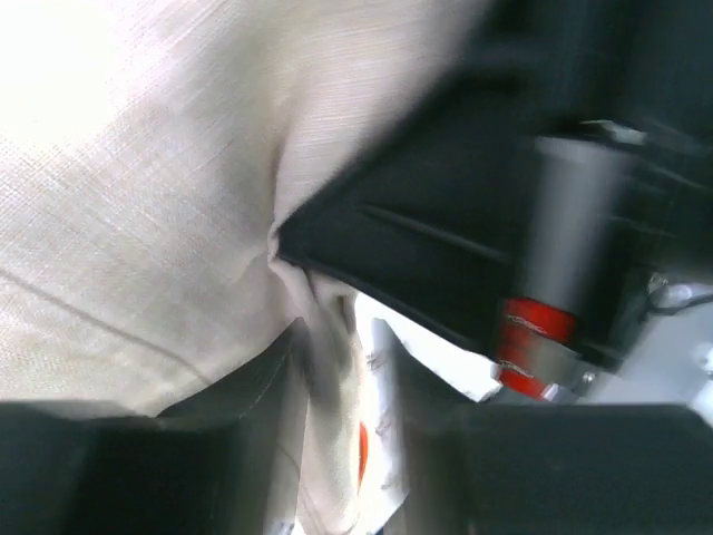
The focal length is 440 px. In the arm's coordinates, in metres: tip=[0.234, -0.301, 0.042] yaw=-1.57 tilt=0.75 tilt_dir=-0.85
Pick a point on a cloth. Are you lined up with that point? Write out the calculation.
Cloth: at (169, 127)
Where the gripper would land if lowered straight down: (329, 319)
Gap right in the picture ≈ -0.038 m
Gap up in the picture ≈ 0.065 m
Picture right, in the arm's axes = (cos(yaw), sin(yaw)) = (cos(-1.57), sin(-1.57)) = (0.001, -1.000)
Picture up, in the arm's axes = (-sin(yaw), cos(yaw)) = (1.000, 0.001)
Move = gap right × picture right + gap up × picture up = -0.038 × (0.001, -1.000) + 0.065 × (1.000, 0.001) = (0.065, 0.038) m
Goal = tip + move = (0.234, -0.301) + (0.065, 0.038) = (0.299, -0.263) m
Distance to move = √(0.065² + 0.038²) = 0.075 m
Lined up (within 0.02 m)? 0.075 ≥ 0.02, so no
